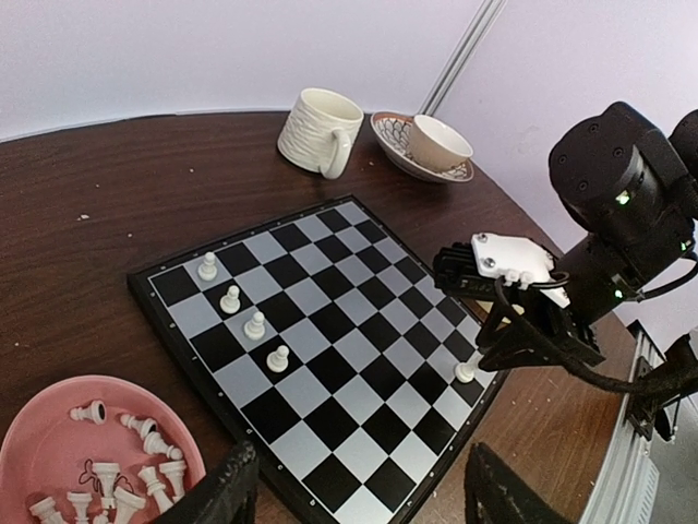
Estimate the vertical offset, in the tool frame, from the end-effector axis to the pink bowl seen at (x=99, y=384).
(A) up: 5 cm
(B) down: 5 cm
(B)
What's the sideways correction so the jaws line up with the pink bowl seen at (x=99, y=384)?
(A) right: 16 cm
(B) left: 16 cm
(B)
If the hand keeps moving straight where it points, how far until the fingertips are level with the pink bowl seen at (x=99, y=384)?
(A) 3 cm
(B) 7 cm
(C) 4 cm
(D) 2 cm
(B)
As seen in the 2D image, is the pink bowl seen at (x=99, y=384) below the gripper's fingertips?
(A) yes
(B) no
(B)
